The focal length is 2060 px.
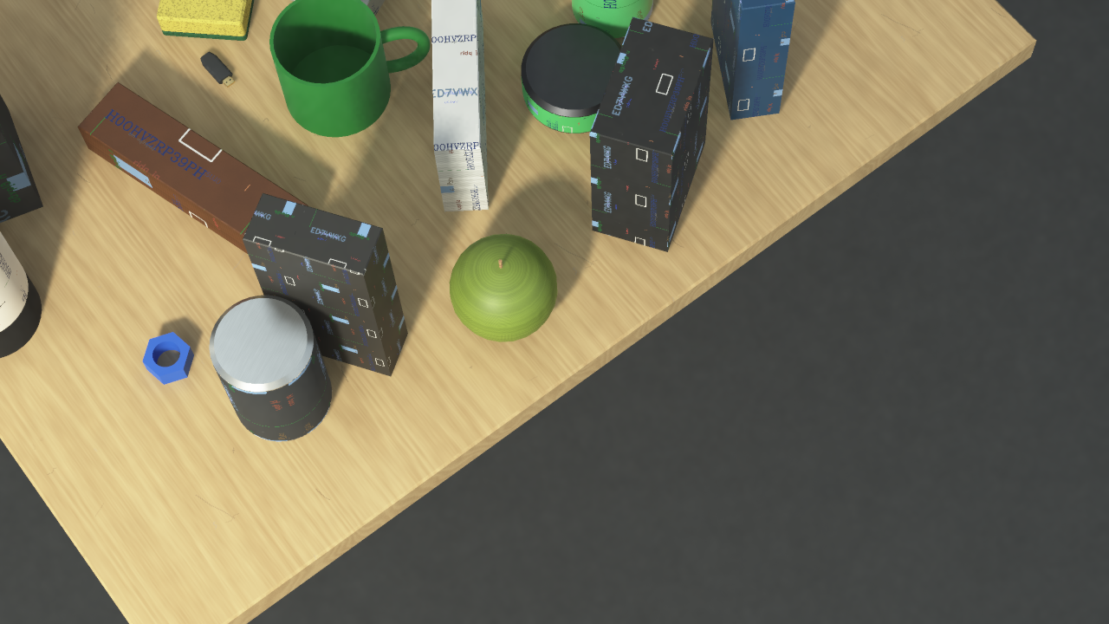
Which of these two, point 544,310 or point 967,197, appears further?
point 967,197

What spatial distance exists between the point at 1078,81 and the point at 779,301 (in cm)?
44.2

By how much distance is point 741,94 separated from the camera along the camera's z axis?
159.9 centimetres

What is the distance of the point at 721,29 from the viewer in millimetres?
1614

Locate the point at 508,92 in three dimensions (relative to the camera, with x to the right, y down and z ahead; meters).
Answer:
(-0.037, -0.176, 1.652)

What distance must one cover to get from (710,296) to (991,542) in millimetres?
398

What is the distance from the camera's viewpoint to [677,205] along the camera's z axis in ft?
5.126

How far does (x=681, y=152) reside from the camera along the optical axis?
1492 millimetres

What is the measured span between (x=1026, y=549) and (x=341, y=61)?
0.920 m

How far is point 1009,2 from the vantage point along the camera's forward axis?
2389 mm

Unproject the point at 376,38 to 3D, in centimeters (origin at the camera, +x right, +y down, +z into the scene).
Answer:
(-13.7, -21.0, 158.3)

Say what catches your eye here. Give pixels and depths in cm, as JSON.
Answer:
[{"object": "plug", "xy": [217, 69], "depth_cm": 166.1}, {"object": "box", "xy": [650, 133], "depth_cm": 145.3}]

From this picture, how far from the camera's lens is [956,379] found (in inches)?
86.74

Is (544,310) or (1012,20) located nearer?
(544,310)

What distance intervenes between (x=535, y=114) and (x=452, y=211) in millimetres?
103

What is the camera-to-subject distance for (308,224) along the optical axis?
1404 mm

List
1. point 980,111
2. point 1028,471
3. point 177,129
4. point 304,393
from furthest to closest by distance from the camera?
point 980,111 > point 1028,471 > point 177,129 > point 304,393

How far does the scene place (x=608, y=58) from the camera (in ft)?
5.321
